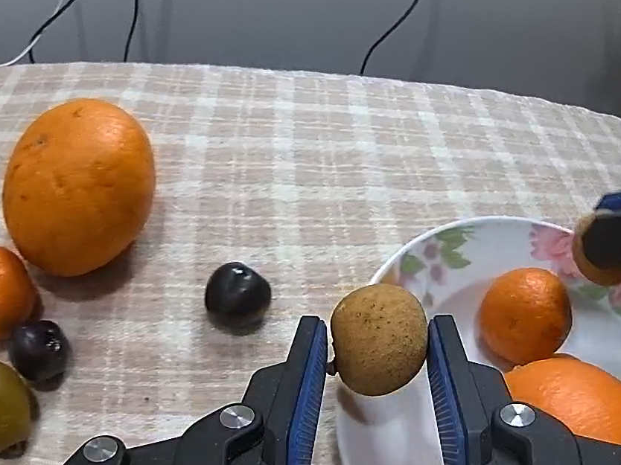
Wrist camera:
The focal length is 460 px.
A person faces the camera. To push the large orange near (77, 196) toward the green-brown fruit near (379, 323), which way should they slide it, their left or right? Left
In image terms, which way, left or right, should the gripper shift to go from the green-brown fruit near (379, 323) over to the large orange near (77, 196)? Left
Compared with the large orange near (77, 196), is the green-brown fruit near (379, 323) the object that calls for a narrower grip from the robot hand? Yes
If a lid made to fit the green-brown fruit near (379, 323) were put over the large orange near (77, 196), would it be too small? Yes
